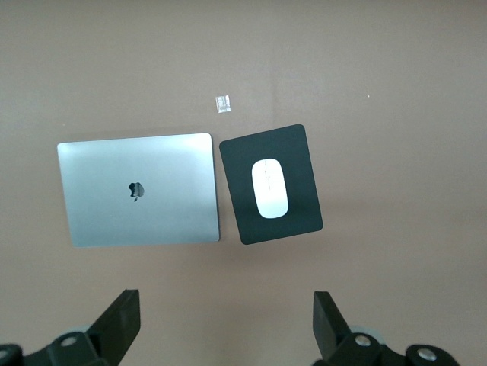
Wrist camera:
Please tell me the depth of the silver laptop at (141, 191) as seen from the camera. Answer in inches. It's roughly 22.4 in from the lens.
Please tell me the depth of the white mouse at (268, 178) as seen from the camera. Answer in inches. It's roughly 22.1 in from the lens.
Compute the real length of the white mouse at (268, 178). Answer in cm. 11.5 cm or so.
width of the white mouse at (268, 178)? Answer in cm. roughly 5.9 cm
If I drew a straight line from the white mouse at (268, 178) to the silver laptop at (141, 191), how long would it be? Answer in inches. Somewhere around 9.7 in.
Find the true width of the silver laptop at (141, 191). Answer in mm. About 208 mm.
